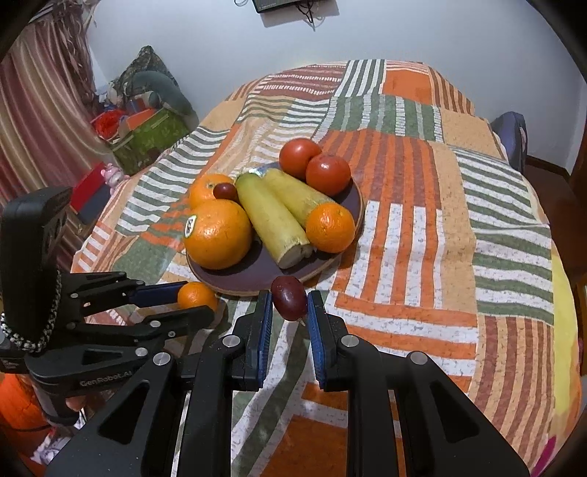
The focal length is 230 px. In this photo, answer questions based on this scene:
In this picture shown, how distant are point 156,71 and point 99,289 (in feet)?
5.482

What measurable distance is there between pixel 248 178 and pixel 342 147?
0.162 metres

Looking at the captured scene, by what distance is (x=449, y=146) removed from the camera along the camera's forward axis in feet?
0.853

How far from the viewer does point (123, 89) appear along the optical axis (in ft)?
3.335

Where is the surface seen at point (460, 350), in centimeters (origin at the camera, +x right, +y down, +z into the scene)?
(12.0, 7.3, 10.9)

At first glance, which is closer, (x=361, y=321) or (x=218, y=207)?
(x=361, y=321)

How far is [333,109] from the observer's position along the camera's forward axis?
0.383 m

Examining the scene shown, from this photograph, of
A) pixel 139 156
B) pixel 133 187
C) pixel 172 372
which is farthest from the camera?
pixel 139 156

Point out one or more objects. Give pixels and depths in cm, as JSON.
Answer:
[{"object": "dark red plum", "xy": [289, 297], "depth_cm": 11.4}, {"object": "dark plate", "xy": [352, 198], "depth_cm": 21.0}]

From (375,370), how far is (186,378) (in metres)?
0.062

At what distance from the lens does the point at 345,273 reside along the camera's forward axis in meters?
0.179

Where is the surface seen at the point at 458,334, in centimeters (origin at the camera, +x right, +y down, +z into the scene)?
(12.1, 6.4, 11.6)

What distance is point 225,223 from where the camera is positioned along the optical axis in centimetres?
18.6

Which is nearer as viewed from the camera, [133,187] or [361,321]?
[361,321]

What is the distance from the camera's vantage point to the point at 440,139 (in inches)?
10.96

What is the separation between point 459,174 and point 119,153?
183.6 centimetres

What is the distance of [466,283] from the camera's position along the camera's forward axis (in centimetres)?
14.2

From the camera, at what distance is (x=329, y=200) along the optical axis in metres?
0.188
